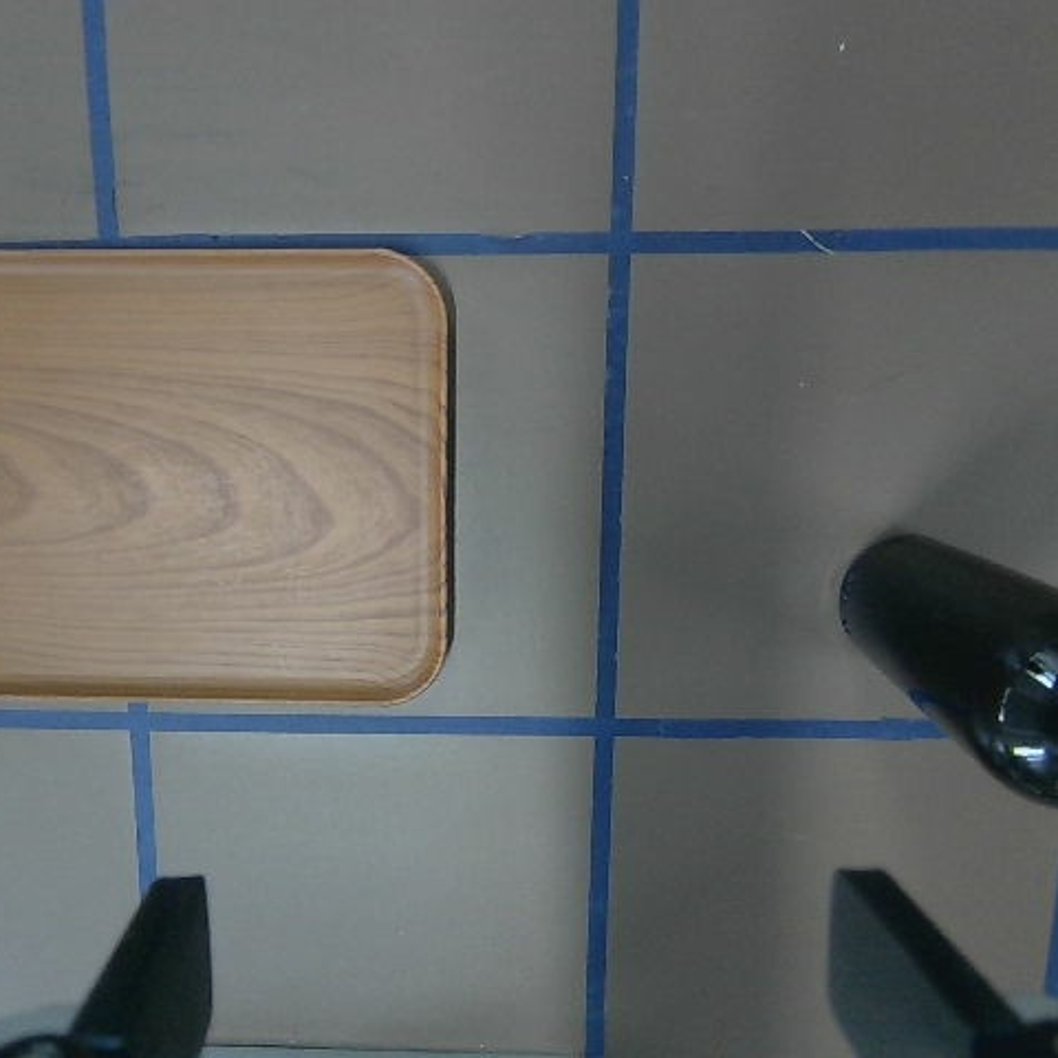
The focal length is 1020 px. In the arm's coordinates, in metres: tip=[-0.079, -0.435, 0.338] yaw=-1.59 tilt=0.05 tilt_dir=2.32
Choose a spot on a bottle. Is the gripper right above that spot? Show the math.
Bottle: at (1023, 666)
Spot straight below the gripper: (490, 541)
Error right in the image: about 0.183 m
Error up in the image: about -0.021 m
Image right, in the arm's axes = (cos(yaw), sin(yaw)) = (cos(-1.59), sin(-1.59)) = (-0.019, -1.000)
Image up, in the arm's axes = (-sin(yaw), cos(yaw)) = (1.000, -0.019)
Move = error right * image right + error up * image up = 0.183 * (-0.019, -1.000) + (-0.021) * (1.000, -0.019) = (-0.024, -0.183) m
Goal = tip + move = (-0.079, -0.435) + (-0.024, -0.183) = (-0.103, -0.618) m
Distance to move = sqrt((-0.024)^2 + (-0.183)^2) = 0.185 m
Lined up (within 0.02 m)? 0.185 >= 0.02, so no
